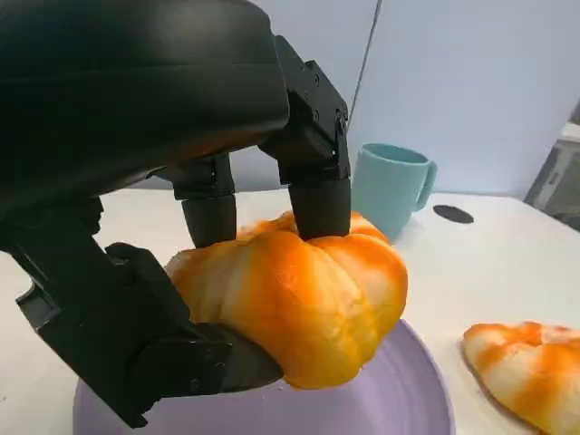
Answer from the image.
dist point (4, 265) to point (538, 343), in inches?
16.5
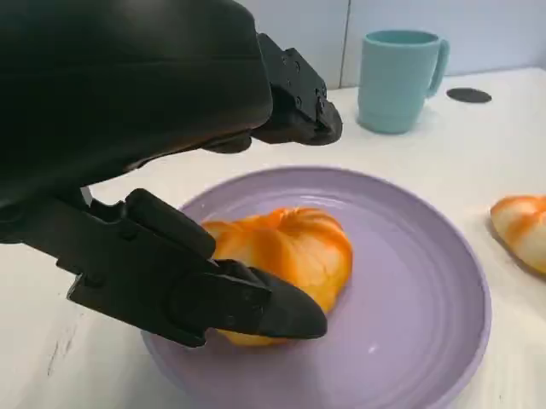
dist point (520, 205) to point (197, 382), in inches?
9.5
